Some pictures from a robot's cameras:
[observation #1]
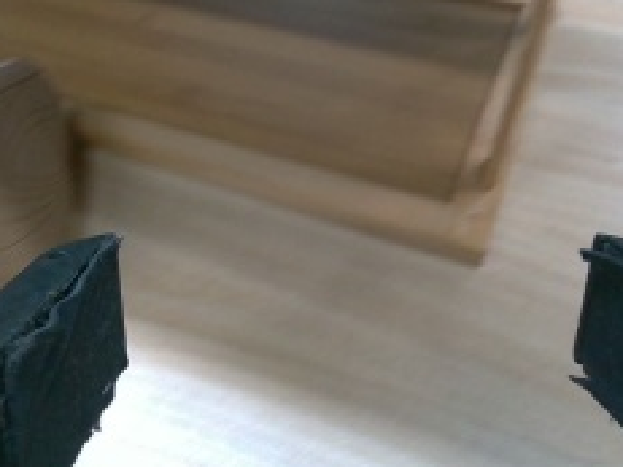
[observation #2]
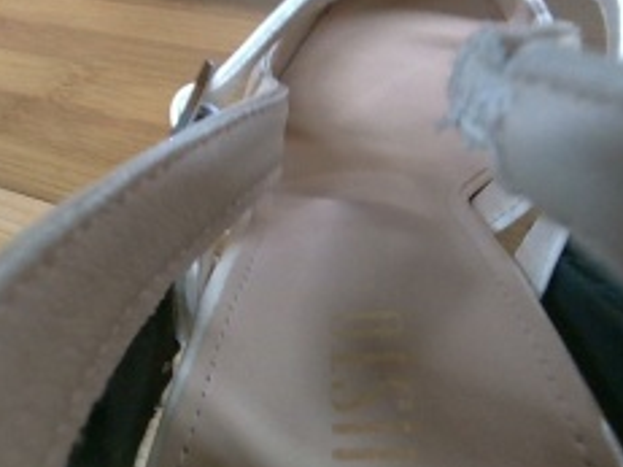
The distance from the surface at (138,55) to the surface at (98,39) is 2 cm.
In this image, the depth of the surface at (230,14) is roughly 22 cm.
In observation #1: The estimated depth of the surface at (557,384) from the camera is 21 cm.
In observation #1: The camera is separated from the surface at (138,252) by 25 cm.
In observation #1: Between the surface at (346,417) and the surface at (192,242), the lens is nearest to the surface at (346,417).
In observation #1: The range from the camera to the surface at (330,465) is 19 cm.
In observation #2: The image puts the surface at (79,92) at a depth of 20 cm.
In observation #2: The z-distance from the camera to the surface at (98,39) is 22 cm.
